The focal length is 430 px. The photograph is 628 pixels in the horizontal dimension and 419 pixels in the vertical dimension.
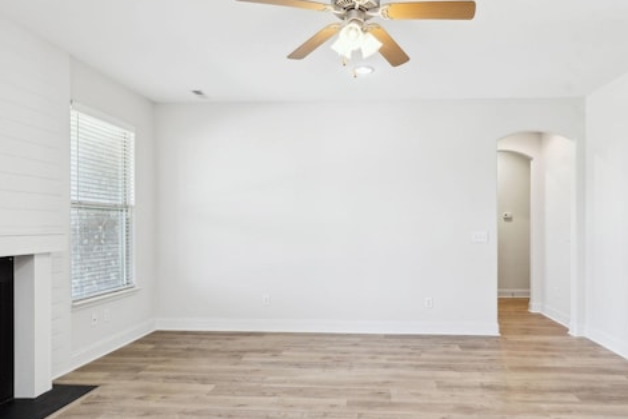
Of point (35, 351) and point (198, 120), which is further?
point (198, 120)

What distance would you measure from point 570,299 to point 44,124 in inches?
228

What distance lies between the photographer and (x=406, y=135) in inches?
199

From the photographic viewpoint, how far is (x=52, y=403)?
317 centimetres

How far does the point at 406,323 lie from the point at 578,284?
2041 mm

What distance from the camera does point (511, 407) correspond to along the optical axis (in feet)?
9.19

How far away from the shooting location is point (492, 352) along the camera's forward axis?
4098 millimetres

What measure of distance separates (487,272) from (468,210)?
776 mm

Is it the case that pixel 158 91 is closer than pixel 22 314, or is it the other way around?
pixel 22 314

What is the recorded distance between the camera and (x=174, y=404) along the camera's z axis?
122 inches

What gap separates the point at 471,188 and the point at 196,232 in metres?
3.37

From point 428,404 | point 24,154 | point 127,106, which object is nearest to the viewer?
point 428,404

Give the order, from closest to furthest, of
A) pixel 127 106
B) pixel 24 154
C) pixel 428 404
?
pixel 428 404
pixel 24 154
pixel 127 106

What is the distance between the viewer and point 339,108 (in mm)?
5205

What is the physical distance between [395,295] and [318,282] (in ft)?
3.11

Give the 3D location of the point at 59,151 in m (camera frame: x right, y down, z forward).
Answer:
(-2.10, -0.47, 3.83)

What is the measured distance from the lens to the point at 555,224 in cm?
562

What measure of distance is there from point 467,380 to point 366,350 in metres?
1.20

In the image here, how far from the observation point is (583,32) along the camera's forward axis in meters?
3.12

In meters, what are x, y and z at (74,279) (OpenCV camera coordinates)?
(-2.16, 0.65, 4.11)

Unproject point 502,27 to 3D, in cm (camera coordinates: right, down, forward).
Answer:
(140, -135, 310)

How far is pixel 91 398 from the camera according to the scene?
327cm

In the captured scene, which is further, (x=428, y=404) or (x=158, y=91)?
(x=158, y=91)
